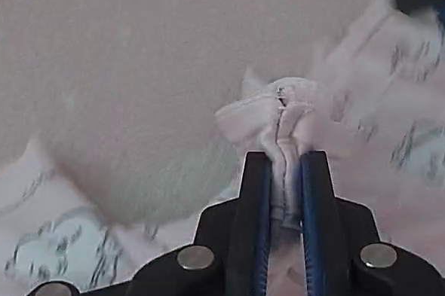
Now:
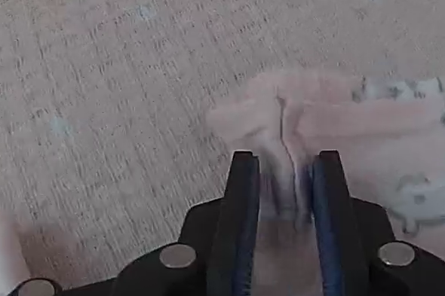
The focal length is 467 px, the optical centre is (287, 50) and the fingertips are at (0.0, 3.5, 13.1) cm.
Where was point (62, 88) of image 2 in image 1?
[70, 80]
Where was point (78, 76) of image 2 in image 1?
[82, 73]
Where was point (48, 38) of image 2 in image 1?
[58, 50]
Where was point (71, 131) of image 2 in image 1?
[79, 105]
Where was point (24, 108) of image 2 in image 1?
[43, 92]
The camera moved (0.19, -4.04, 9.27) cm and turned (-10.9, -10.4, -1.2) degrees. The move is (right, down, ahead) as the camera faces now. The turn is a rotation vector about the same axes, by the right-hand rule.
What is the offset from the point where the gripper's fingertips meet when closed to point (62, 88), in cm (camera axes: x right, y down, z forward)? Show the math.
In image 1: (70, 80)
Lens distortion: large, but it mostly cancels out here
Corrected for the turn = (70, 80) rotated by (10.9, 10.4, 1.2) degrees = (166, -12)
Shift in x = 166 - 62 = 104 px
Pixels from centre = 166 - 287 = -121 px
Depth = (focal length * move right - pixels from centre * move ahead) / shift = (467 * 0.19 - (-121) * 9.27) / 104 = (88.73 - (-1121.67)) / 104 = 1210.4 / 104 = 11.6 cm
Right of the camera: about -6.1 cm
Down from the camera: about 1.0 cm
From the fingertips = (right, down, depth) - fingertips = (-6.1, 1.0, 11.6) - (0.0, 3.5, 13.1) = (-6.1, -2.5, -1.5) cm
Would closing now pinch that exact spot? no
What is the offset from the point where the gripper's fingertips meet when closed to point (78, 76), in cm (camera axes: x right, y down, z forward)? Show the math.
In image 1: (82, 73)
Lens distortion: too large to triangulate
Depth: about 12.3 cm
Right of the camera: about -5.9 cm
Down from the camera: about 0.7 cm
From the fingertips = (right, down, depth) - fingertips = (-5.9, 0.7, 12.3) - (0.0, 3.5, 13.1) = (-5.9, -2.8, -0.8) cm
Would closing now pinch that exact spot? no
